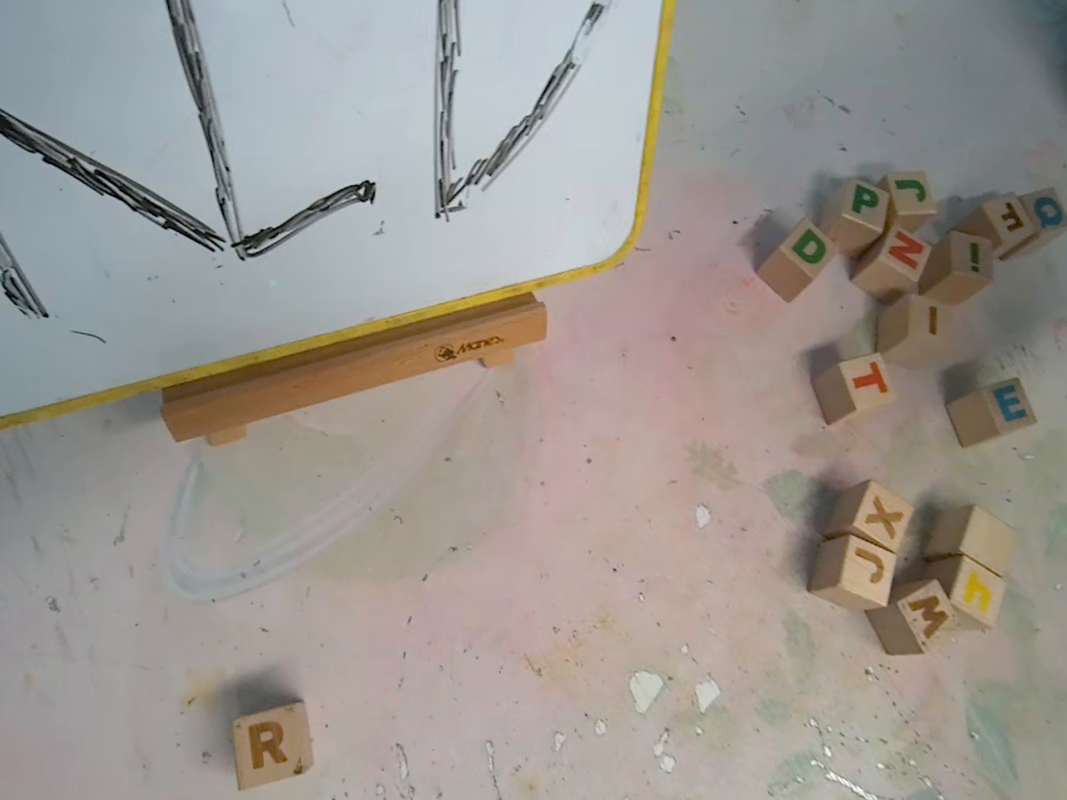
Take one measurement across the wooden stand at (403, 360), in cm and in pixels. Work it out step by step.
Real size ≈ 18.7 cm
Opposite edges: (165, 424), (545, 323)
Size in pixels = √((545 - 165)² + (424 - 323)²) = 393 px
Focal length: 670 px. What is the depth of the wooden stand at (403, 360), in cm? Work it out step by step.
Depth = focal length × real size / size in pixels = 670 × 18.7 / 393 = 31.9 cm
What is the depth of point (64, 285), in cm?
26.9
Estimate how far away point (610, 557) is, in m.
0.378
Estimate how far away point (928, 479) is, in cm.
41.9
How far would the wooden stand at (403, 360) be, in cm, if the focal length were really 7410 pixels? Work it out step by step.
Depth = focal length × real size / size in pixels = 7410 × 18.7 / 393 = 352.6 cm
